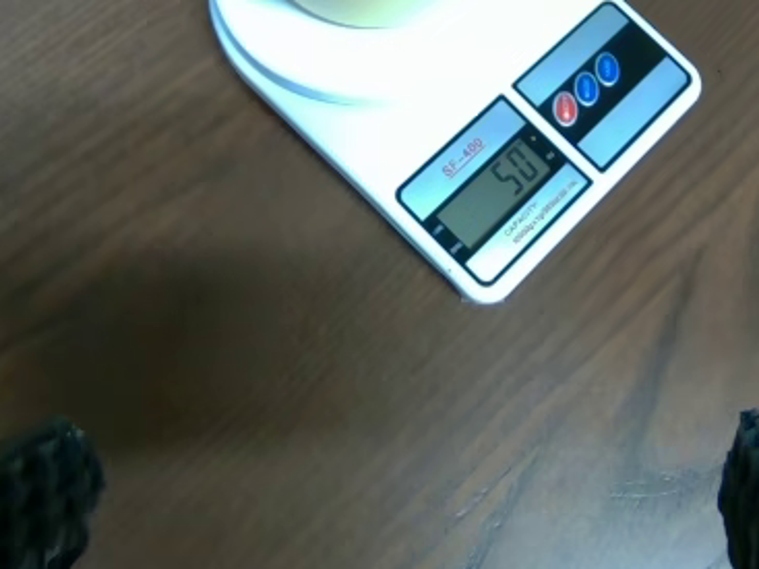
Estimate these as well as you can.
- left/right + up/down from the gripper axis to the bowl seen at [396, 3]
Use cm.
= 0.8 to the left, 3.5 up
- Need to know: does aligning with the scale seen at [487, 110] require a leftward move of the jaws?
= nope
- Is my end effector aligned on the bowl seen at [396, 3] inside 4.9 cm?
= yep
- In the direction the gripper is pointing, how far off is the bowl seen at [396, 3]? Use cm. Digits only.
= 19.8
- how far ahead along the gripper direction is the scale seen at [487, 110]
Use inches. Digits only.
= 8.4
